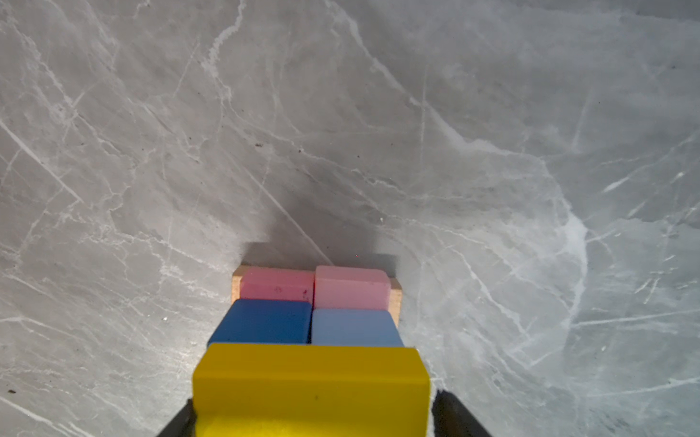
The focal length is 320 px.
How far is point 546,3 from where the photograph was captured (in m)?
0.14

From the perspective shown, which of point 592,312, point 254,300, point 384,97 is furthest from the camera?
point 592,312

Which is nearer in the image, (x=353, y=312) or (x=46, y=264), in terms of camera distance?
(x=353, y=312)

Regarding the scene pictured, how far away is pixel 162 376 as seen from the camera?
15.7 centimetres

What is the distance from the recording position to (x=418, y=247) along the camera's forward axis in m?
0.15

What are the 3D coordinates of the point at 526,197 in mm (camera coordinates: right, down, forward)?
(79, -9, 154)

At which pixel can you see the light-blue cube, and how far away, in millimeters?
(353, 326), 112 millimeters

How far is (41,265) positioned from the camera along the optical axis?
142mm

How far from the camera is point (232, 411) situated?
0.259 ft

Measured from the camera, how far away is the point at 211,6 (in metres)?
0.13

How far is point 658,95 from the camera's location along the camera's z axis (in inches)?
5.93

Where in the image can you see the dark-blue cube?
[261, 320]

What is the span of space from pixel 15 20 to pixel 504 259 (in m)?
0.23

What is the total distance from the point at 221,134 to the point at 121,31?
0.06m

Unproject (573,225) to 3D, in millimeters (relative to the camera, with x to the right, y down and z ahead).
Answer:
(102, 3, 158)

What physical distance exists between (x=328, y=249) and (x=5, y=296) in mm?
161

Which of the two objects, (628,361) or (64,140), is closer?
(64,140)

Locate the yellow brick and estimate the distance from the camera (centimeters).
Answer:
(310, 409), 8.1 centimeters

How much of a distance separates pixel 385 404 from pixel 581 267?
130 millimetres

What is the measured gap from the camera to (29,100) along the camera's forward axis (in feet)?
0.42
